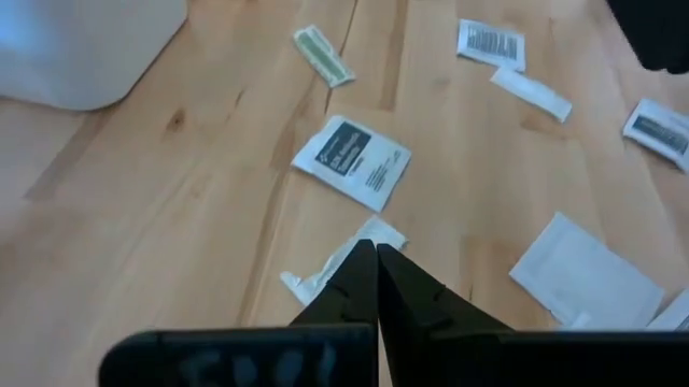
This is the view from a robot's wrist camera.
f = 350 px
Where along the depth axis is the green strip seen at [305, 41], counting from the camera, in centimeters? Return JSON.

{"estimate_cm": 25.7}

To pick up the small white packet seen at [350, 156], how wide is it across, in centimeters? Return JSON.

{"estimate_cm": 5.6}

